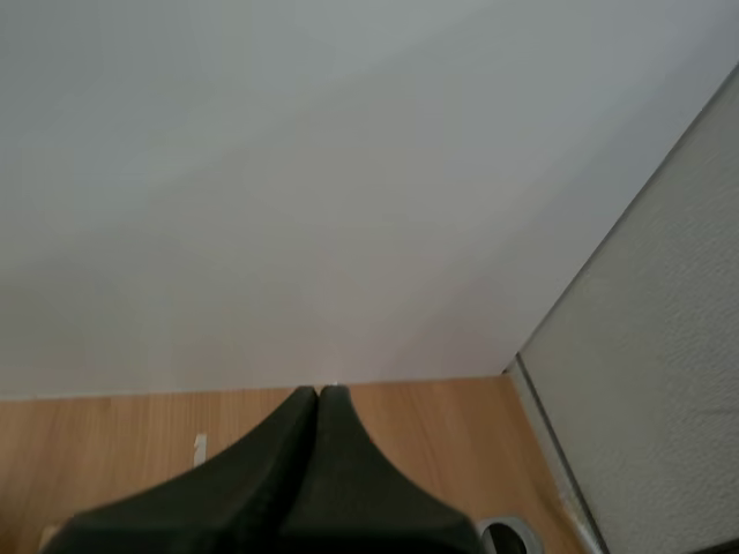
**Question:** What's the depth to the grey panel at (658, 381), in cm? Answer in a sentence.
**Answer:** The z-distance from the camera to the grey panel at (658, 381) is 42.2cm.

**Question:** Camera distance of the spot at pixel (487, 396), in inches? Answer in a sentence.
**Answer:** The depth of the spot at pixel (487, 396) is 25.1in.

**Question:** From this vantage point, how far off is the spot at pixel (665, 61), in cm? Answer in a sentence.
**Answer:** Looking through the camera, the spot at pixel (665, 61) is about 32.5cm away.

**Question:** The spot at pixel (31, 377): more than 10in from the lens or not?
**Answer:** Yes

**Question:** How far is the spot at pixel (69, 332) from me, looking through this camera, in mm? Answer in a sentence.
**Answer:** From the viewpoint of this photo, the spot at pixel (69, 332) is 440mm away.

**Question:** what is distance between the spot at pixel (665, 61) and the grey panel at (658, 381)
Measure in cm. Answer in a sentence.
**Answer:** The distance from the spot at pixel (665, 61) to the grey panel at (658, 381) is 28.0cm.

